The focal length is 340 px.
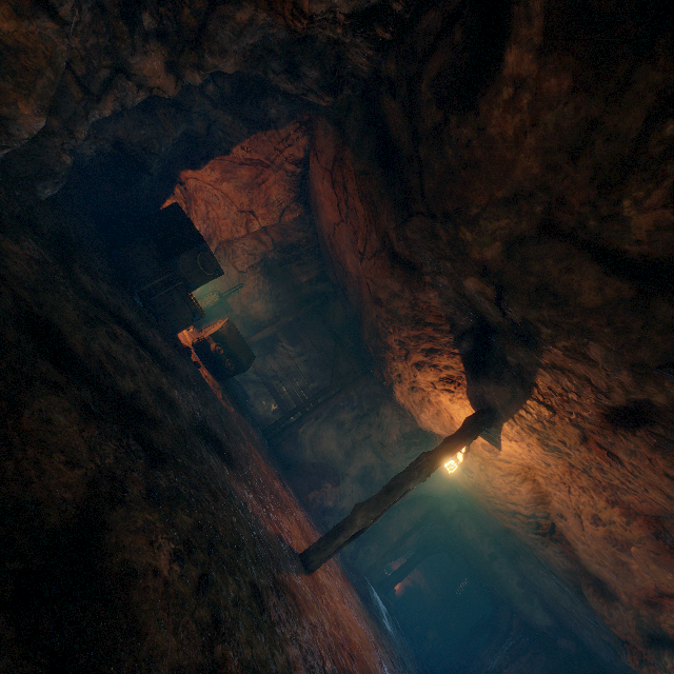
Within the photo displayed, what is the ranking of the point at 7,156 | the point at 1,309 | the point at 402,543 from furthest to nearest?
the point at 402,543 → the point at 7,156 → the point at 1,309

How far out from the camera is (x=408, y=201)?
533 centimetres

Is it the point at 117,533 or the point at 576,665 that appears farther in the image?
the point at 576,665

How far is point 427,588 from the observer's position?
21.3 meters

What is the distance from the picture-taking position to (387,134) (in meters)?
5.29

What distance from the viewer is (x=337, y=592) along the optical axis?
712cm

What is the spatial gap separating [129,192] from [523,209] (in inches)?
330

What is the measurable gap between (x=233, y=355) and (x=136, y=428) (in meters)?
6.35

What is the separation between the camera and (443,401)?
912 centimetres

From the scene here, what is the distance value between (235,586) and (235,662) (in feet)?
1.86

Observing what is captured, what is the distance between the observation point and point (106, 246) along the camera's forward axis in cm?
673

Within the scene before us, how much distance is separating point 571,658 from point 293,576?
13.3 metres

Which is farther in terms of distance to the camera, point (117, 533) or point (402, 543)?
point (402, 543)

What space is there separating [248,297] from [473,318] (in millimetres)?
8951

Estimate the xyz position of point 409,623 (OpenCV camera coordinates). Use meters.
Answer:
(4.31, 17.14, 20.12)

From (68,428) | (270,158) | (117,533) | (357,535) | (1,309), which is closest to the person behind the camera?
(117,533)

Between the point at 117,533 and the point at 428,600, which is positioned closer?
the point at 117,533

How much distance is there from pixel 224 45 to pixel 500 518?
41.1ft

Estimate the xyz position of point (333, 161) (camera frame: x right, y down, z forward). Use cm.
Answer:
(-8, -395, 760)

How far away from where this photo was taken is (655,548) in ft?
20.0

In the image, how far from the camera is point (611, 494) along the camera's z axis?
625 centimetres

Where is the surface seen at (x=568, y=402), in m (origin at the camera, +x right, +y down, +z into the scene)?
(3.52, 1.00, 5.13)

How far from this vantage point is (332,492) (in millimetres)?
11633
